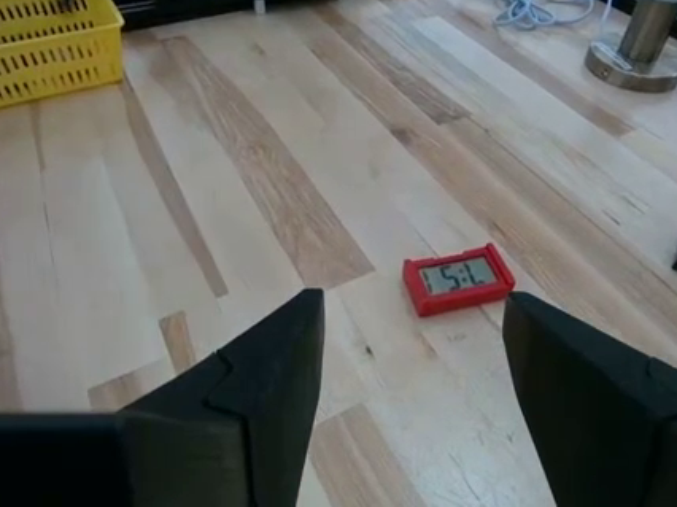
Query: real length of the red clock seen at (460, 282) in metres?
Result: 0.064
